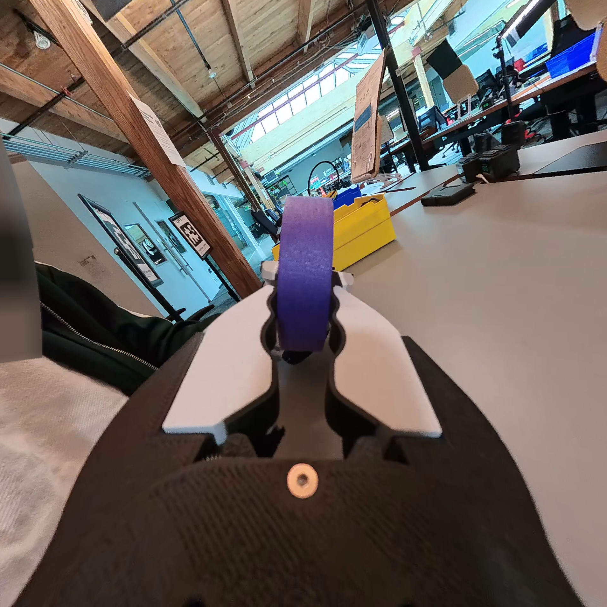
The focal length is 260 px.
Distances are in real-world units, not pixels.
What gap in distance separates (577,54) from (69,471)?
2.60 metres

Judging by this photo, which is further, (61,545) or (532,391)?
(532,391)

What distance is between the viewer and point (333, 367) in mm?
81

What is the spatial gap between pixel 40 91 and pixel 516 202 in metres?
4.76

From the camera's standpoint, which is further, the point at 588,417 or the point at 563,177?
the point at 563,177

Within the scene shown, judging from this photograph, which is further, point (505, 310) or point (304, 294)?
point (505, 310)

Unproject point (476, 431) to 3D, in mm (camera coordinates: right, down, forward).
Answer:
(44, 32, 64)

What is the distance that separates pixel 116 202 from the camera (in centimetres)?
421.8

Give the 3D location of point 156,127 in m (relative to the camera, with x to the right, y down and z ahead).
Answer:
(-0.982, -1.176, 1.710)

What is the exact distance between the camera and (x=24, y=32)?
2.46 meters

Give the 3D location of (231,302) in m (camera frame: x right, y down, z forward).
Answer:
(-1.239, -0.025, 4.414)

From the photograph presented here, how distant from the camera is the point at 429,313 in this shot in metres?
0.30

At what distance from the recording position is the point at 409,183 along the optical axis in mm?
1046

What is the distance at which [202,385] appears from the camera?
2.93 inches

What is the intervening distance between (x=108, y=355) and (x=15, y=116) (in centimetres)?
482.5

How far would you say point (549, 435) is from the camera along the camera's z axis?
152mm

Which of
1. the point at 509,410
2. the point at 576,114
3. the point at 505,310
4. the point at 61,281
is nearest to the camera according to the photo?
the point at 509,410

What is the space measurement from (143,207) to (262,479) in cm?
594.2

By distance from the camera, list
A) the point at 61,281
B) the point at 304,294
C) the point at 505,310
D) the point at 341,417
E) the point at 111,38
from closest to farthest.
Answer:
the point at 341,417 < the point at 304,294 < the point at 505,310 < the point at 61,281 < the point at 111,38

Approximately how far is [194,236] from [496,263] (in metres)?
1.75

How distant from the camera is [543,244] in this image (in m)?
0.30

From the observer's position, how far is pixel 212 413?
67 mm

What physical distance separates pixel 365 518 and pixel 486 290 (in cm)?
31.3
